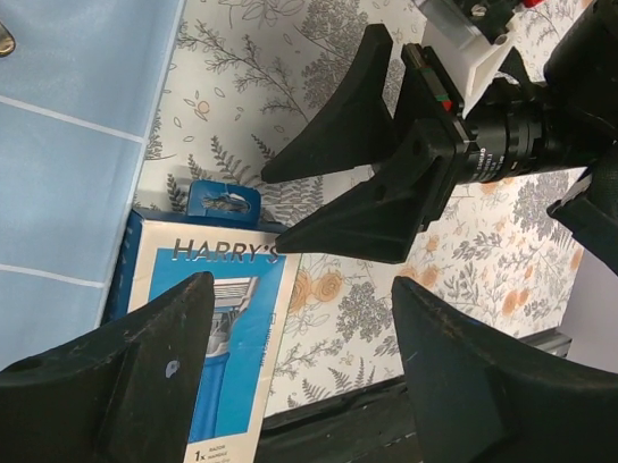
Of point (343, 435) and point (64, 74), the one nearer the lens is point (64, 74).
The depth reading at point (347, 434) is 46.2 cm.
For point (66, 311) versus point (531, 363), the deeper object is point (66, 311).
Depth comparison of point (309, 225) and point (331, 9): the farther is point (331, 9).
